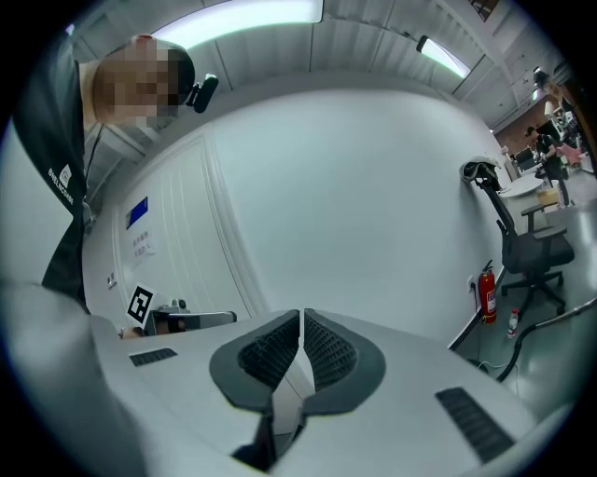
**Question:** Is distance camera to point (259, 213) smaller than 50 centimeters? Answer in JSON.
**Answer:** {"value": false}

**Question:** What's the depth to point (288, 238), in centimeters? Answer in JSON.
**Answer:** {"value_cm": 64.0}

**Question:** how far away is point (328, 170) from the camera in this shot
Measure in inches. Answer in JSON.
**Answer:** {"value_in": 27.1}

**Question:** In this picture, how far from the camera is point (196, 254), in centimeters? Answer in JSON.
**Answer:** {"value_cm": 63.1}

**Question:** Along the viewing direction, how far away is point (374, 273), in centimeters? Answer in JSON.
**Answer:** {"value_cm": 62.8}

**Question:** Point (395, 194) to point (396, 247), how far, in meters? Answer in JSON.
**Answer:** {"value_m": 0.300}

